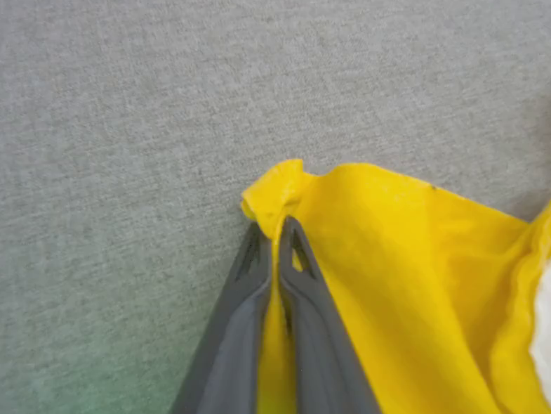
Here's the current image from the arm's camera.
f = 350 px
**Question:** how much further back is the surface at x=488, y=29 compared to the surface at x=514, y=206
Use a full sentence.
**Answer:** The distance from the camera to the surface at x=488, y=29 exceeds that to the surface at x=514, y=206 by 29 mm.

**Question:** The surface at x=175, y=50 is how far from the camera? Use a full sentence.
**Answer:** Looking through the camera, the surface at x=175, y=50 is about 121 mm away.

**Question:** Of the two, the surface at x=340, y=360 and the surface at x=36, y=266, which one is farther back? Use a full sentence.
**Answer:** Between the surface at x=36, y=266 and the surface at x=340, y=360, the one that lies farther from the camera is the surface at x=36, y=266.

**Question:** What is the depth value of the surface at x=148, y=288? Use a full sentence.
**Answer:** The photo places the surface at x=148, y=288 at a depth of 94 mm.

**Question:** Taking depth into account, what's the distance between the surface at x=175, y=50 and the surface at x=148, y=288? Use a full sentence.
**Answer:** The vector from the surface at x=175, y=50 to the surface at x=148, y=288 has a length of 84 mm.

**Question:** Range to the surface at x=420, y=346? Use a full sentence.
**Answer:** Looking through the camera, the surface at x=420, y=346 is about 84 mm away.

